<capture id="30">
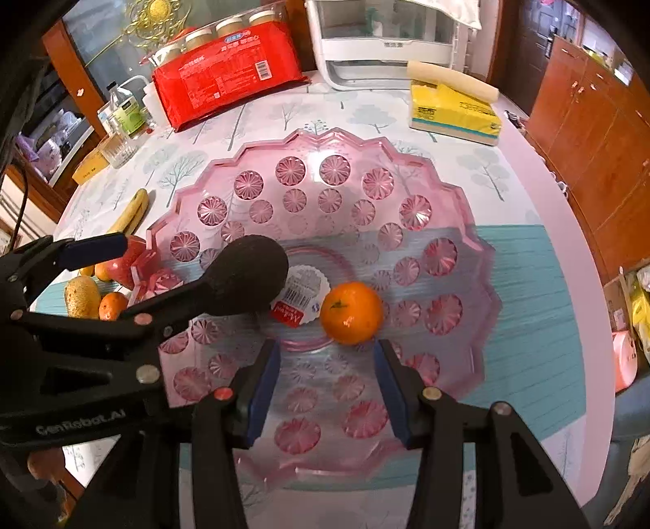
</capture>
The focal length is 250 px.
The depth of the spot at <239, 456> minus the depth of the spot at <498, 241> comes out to -11.1 centimetres.
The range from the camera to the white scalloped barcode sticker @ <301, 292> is 21.2 centimetres.
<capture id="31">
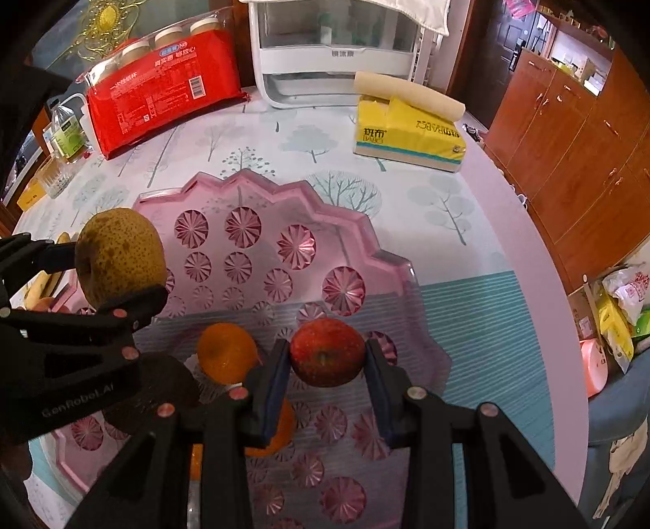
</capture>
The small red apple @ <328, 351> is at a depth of 10.1 centimetres.
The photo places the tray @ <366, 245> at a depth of 13.8 centimetres.
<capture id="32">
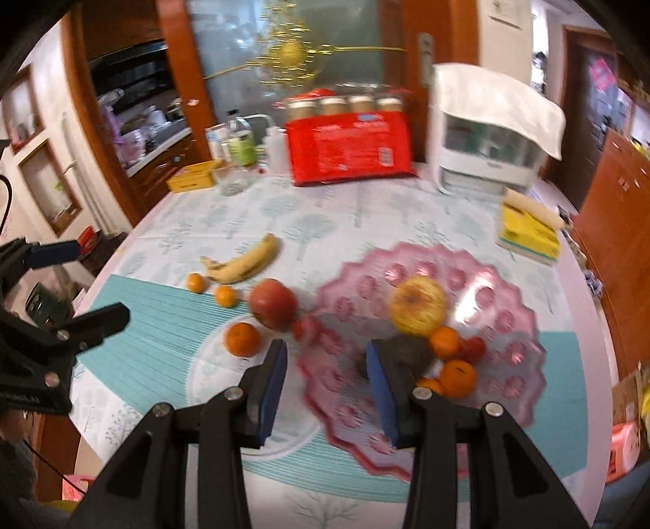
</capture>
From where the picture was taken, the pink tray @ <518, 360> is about 20.7 centimetres away.
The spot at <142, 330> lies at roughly 34.4 centimetres from the camera.
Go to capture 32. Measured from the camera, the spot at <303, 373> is 21.6 centimetres away.
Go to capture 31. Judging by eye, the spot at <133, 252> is 10.8 centimetres from the camera.
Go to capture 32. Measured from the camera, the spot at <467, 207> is 47.2 centimetres away.
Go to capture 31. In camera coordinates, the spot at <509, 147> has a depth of 133.8 centimetres.
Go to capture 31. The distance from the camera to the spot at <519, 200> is 27.2 centimetres.
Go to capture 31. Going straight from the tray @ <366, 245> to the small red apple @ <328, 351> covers 6.4 centimetres.
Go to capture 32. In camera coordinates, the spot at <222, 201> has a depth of 58.7 centimetres.
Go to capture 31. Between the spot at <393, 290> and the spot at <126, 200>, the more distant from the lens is the spot at <126, 200>.
